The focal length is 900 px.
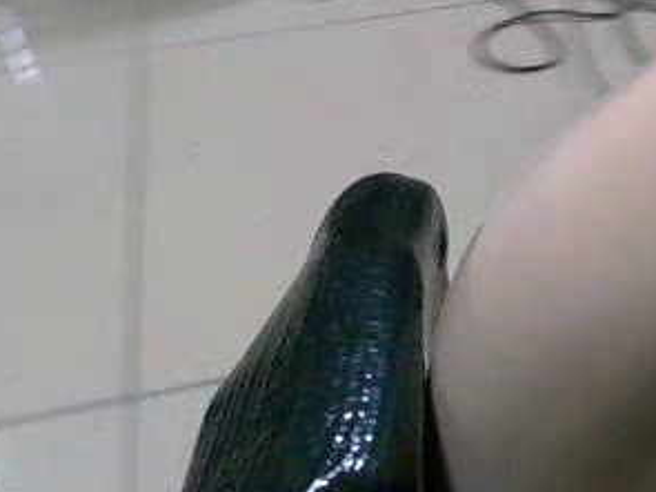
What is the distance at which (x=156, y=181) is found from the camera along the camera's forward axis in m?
0.978

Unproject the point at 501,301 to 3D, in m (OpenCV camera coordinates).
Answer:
(0.012, 0.004, 0.063)

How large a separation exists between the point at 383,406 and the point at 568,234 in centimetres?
1.6

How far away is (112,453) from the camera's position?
0.787 m

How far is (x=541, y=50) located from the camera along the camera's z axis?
1059mm

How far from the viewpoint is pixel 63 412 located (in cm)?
81.7

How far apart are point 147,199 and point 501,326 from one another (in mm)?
922

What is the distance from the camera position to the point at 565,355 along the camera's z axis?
0.193 ft

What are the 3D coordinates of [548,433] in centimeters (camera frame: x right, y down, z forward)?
(1.5, 1.3, 6.2)

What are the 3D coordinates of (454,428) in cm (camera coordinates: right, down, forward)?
(0.9, 1.3, 6.6)

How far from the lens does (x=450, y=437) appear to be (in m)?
0.066

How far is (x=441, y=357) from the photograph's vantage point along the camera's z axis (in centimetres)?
6.7

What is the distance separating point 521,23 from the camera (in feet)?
3.593

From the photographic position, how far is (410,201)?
86mm
